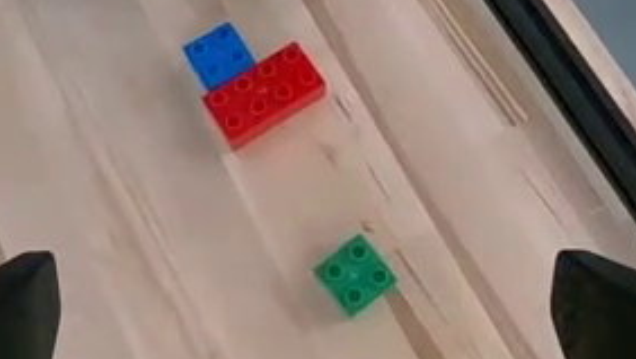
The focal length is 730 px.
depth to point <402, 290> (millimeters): 404
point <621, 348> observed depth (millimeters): 95
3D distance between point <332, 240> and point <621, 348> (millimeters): 317
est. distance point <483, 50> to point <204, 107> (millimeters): 167
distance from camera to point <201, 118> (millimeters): 427
